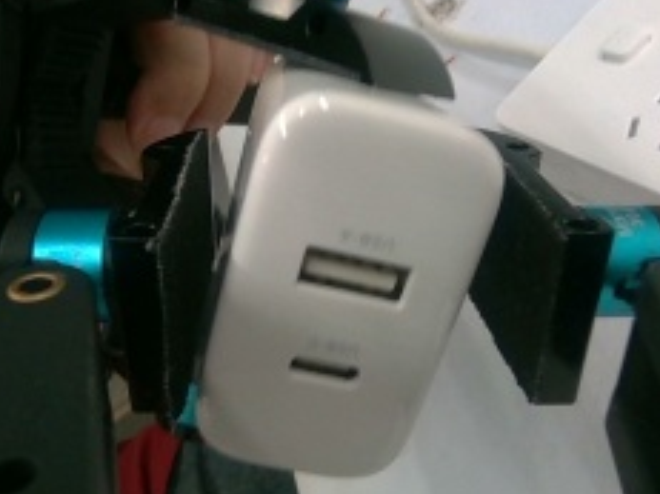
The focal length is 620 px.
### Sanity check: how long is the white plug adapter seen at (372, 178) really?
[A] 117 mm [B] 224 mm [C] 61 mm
C

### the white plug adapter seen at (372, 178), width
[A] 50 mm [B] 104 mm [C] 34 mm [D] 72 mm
C

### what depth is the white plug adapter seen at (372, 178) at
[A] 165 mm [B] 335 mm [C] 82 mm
C

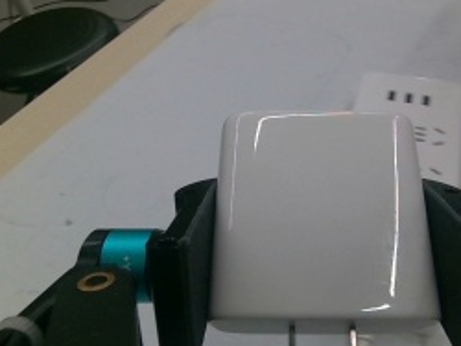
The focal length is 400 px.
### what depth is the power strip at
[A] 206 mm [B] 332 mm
B

